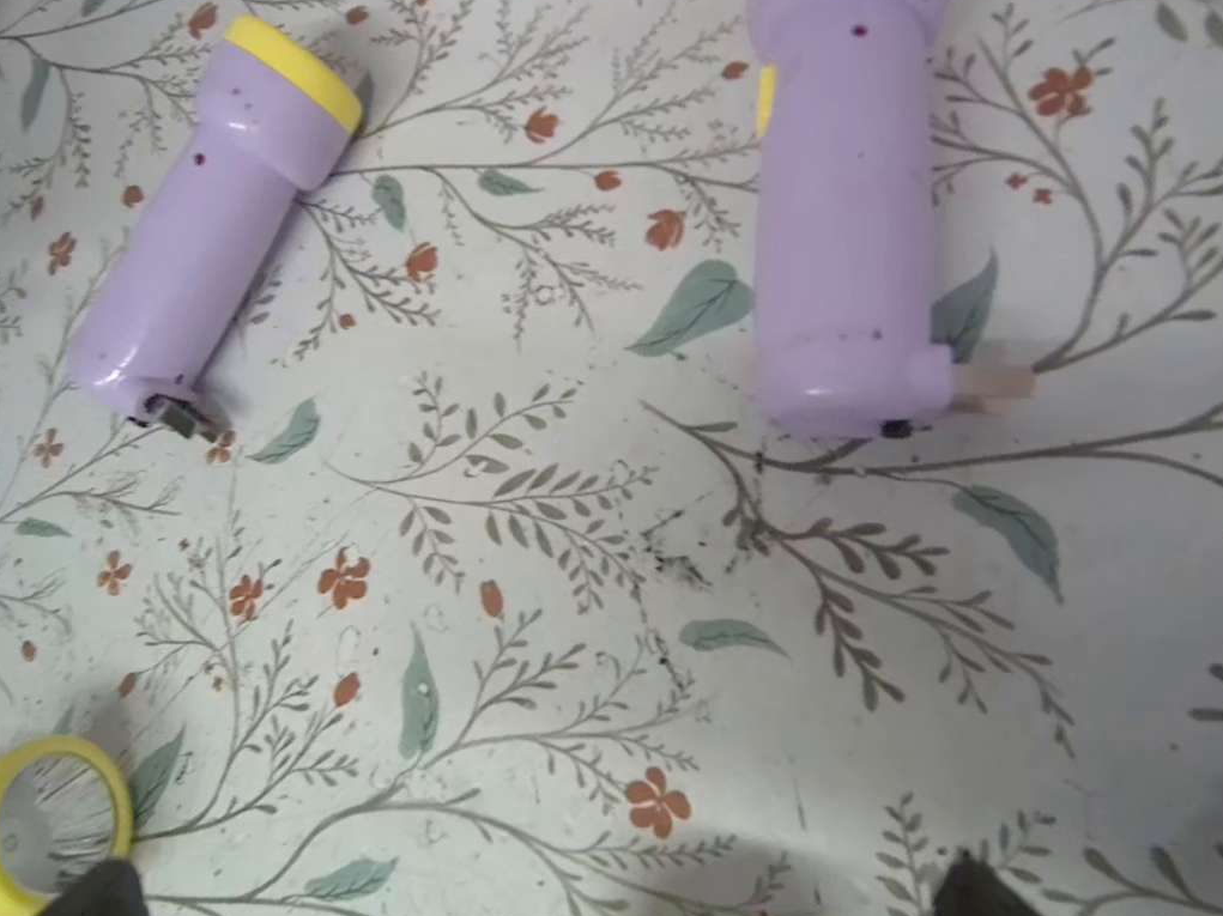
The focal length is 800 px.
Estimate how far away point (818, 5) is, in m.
0.179
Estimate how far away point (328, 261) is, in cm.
26.8
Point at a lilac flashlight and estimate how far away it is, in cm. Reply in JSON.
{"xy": [276, 125], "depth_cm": 24.5}
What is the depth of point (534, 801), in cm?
19.6
